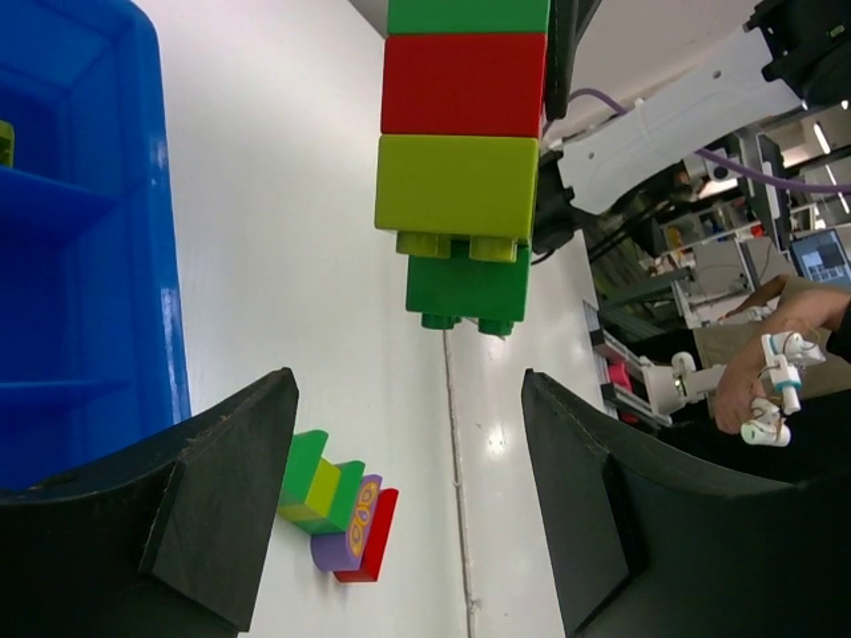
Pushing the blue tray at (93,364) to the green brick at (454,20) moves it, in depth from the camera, closer
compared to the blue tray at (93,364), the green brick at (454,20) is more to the right in this shot.
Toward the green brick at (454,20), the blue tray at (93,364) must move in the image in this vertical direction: up.
